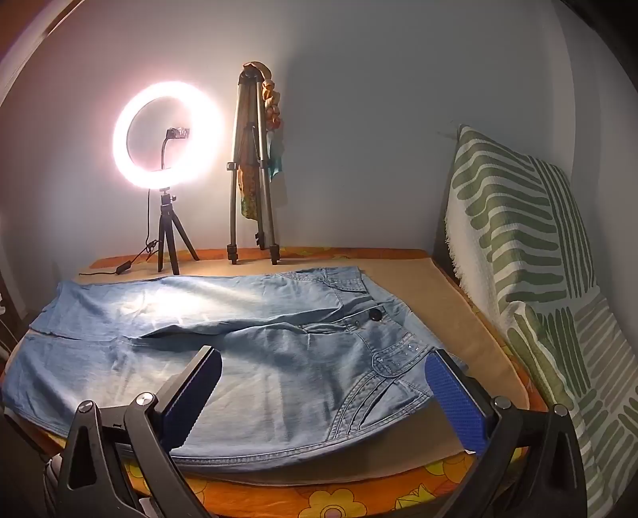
Please verify whether the lens is less than 920 millimeters from the spot at pixel x=504, y=286.
Yes
Please verify whether the lens is less than 210 millimeters from the spot at pixel x=291, y=385.
No
Please verify whether the lens is less than 200 millimeters from the spot at pixel x=465, y=290.
No
Please verify whether the lens is less than 200 millimeters from the spot at pixel x=341, y=359.
No
